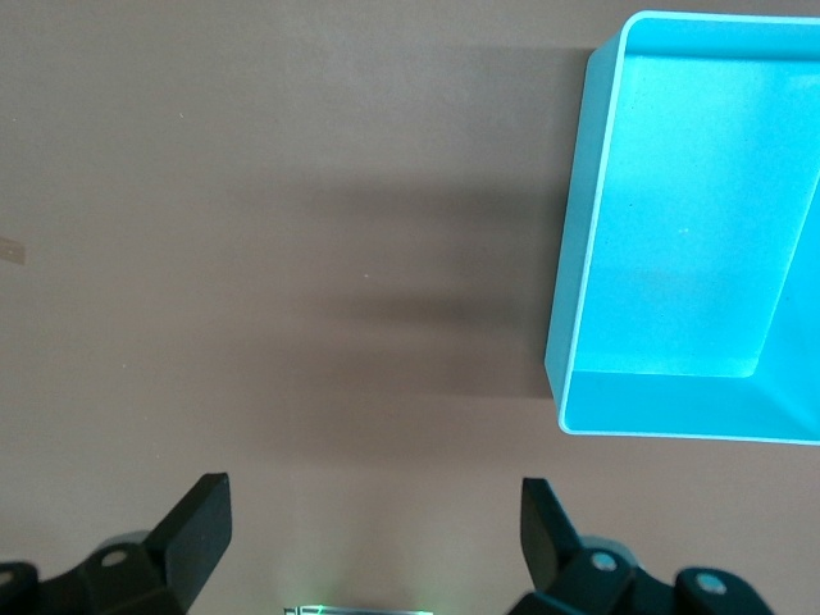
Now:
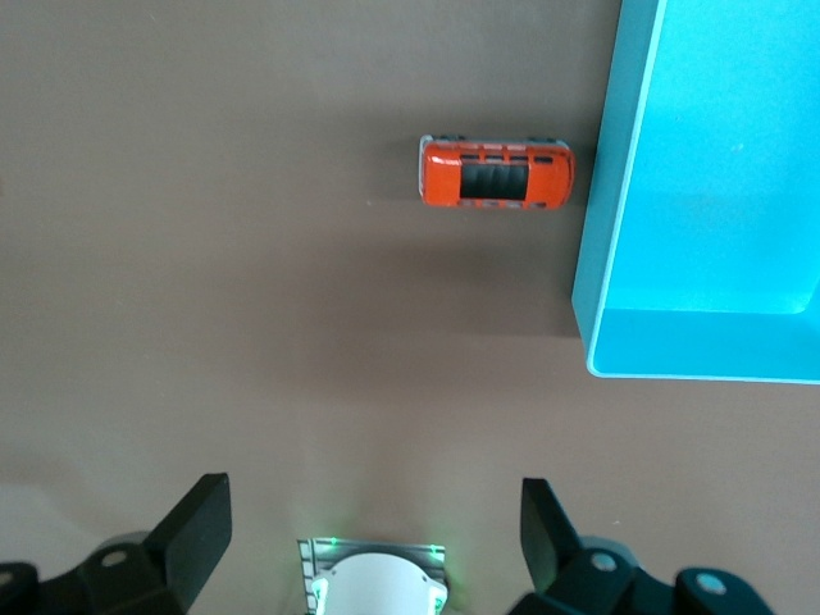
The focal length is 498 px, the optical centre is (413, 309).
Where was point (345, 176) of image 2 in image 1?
[340, 246]
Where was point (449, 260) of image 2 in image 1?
[432, 324]
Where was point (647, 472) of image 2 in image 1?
[621, 531]
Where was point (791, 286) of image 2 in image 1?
[739, 353]
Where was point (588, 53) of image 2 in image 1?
[554, 149]
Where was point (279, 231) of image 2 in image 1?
[278, 294]
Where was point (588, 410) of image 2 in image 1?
[563, 469]
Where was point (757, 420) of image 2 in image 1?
[720, 480]
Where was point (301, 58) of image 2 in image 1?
[307, 145]
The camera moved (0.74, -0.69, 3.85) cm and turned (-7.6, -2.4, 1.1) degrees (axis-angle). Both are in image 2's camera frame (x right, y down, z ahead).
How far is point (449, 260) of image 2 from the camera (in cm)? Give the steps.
Same point in image 1: (432, 324)
Lens distortion: small
Without the rotation = (432, 324) rotated by (7.6, 2.4, -1.1) degrees = (453, 257)
Shift in x = 453 - 449 = 4 px, too small to triangulate
Depth ≈ 46.0 cm
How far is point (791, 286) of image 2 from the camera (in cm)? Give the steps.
Same point in image 1: (739, 353)
Lens distortion: small
Without the rotation = (739, 353) rotated by (7.6, 2.4, -1.1) degrees = (769, 280)
Shift in x = 769 - 791 = -22 px
Pixels from centre = 769 - 413 = 356 px
Depth = (focal length * move right - pixels from centre * move ahead) / shift = (498 * 0.74 - 356 * 3.85) / (-22) = (368.52 - 1370.6) / (-22) = -1002.08 / (-22) = 45.5 cm
